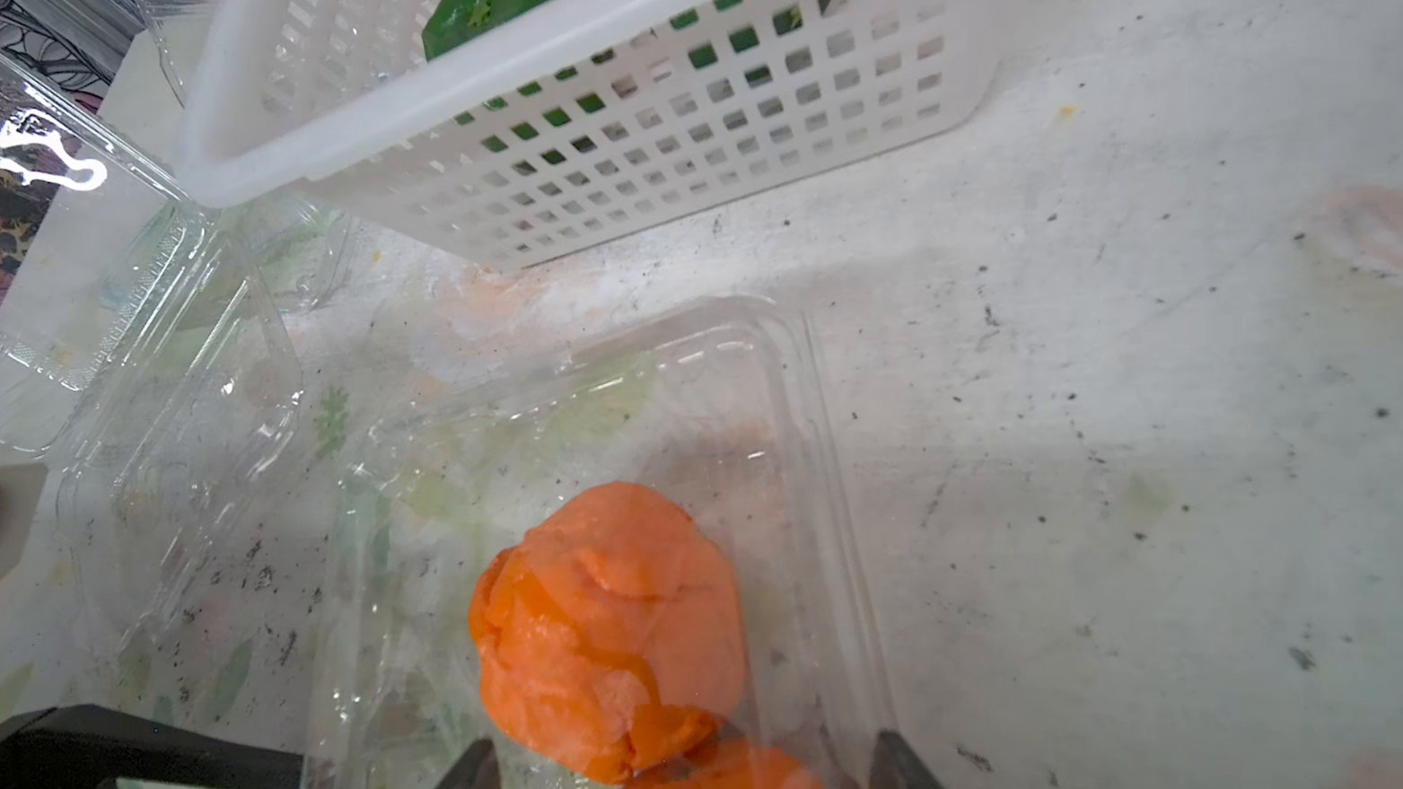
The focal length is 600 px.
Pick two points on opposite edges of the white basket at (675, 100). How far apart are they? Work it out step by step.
Physical span ≈ 24.2 cm
Opposite edges: (202, 62), (996, 62)
Span in pixels = 996 - 202 = 794 px
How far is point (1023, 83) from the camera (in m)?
0.192
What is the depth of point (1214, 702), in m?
0.129
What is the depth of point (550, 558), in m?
0.146
